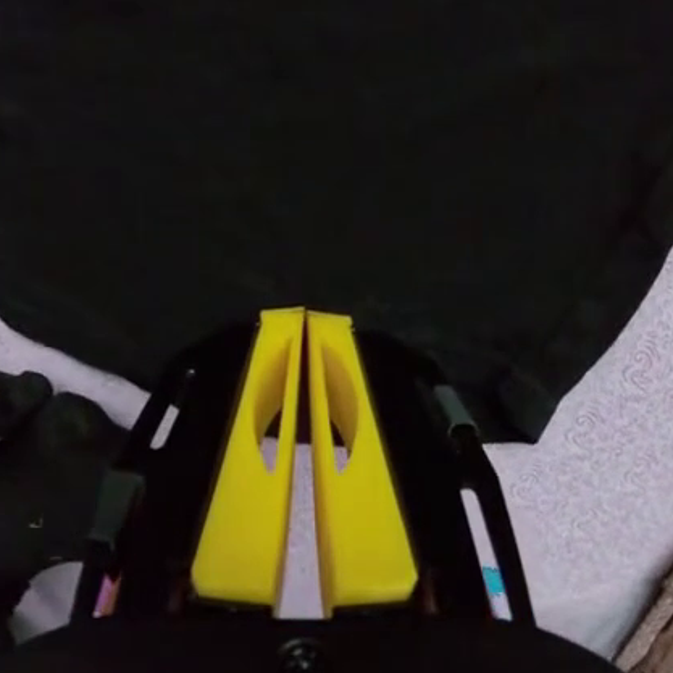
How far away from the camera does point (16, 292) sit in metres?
0.168

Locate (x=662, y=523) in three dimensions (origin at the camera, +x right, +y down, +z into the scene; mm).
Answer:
(163, 94, 182)

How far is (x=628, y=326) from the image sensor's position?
0.147 meters

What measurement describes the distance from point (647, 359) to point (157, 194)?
0.194 metres

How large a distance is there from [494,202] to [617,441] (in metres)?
0.113

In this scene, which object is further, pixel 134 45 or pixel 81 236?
pixel 81 236

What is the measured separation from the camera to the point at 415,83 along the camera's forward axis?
125 mm

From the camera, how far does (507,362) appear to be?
156mm

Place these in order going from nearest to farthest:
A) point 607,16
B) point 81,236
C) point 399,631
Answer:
1. point 399,631
2. point 607,16
3. point 81,236

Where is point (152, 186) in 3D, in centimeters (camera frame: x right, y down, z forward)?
(-6.6, -5.4, 14.7)

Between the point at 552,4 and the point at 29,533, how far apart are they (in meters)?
0.302

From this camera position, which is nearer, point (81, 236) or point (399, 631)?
point (399, 631)

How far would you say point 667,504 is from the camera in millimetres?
177

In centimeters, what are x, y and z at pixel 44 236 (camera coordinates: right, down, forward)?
(-11.9, -4.0, 15.7)

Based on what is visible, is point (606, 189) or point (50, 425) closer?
point (606, 189)

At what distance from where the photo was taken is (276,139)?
0.137 metres

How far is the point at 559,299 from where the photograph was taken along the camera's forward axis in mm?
146

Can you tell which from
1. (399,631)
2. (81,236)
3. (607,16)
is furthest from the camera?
(81,236)

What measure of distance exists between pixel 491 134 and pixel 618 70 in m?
0.051

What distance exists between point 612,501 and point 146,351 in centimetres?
21.5

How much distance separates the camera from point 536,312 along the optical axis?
149mm

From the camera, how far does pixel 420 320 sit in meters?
0.155
